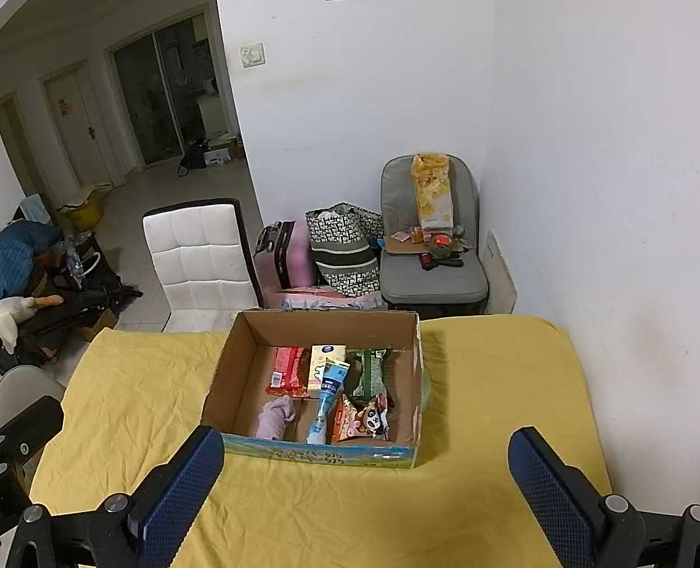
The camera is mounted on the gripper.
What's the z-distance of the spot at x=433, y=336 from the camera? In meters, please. roughly 0.668 meters
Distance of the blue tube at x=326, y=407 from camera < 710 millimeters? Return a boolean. true
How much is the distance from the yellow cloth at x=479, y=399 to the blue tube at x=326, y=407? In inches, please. roughly 10.5 inches
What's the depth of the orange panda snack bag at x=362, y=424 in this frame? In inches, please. roughly 20.0 inches
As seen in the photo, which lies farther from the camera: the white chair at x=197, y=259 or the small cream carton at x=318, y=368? the white chair
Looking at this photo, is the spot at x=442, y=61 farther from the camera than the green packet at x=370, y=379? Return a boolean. true
